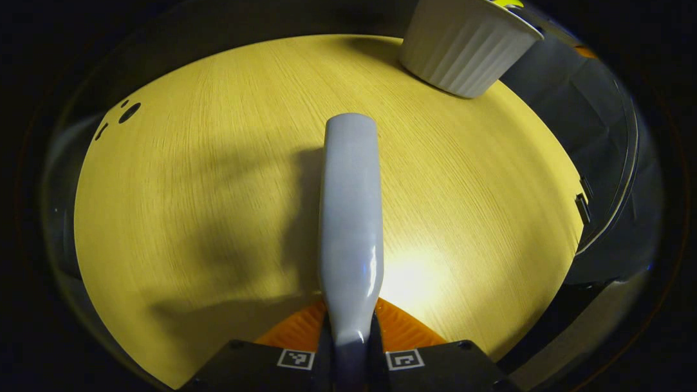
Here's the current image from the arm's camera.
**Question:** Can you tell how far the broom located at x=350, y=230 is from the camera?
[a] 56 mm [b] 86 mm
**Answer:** [b] 86 mm

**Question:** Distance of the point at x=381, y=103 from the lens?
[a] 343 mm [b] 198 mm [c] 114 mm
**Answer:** [b] 198 mm

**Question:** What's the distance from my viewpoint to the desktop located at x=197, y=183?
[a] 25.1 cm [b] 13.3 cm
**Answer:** [b] 13.3 cm

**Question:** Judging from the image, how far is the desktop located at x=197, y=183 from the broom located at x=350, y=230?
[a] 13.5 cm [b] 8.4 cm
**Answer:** [a] 13.5 cm

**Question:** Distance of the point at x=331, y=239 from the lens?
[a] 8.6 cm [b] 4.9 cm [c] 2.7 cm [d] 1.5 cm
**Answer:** [a] 8.6 cm

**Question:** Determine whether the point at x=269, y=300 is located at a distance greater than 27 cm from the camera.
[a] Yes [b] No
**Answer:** [b] No

